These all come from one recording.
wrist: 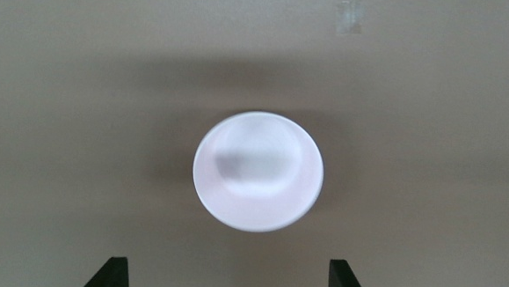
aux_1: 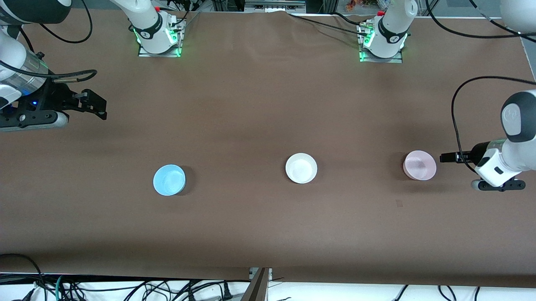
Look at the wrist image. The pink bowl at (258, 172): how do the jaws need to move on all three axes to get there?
0.7 in to the right / 0.3 in up / 7.9 in forward
